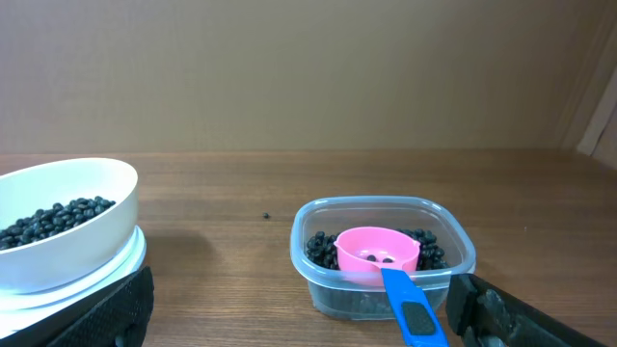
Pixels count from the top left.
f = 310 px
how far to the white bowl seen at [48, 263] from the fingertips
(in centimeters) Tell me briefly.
About 25.9 cm.

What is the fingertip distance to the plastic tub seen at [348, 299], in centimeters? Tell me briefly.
That's about 18.5 cm.

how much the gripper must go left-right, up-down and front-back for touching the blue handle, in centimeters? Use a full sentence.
You'd move 6.7 cm to the right, 8.7 cm down and 6.3 cm forward.

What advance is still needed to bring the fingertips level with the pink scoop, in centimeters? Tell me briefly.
About 18.9 cm.

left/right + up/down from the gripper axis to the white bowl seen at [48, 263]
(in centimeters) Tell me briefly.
It's 20.6 cm to the left and 9.8 cm down.

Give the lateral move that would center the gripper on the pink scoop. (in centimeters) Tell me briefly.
Roughly 5.7 cm to the right for the pink scoop.

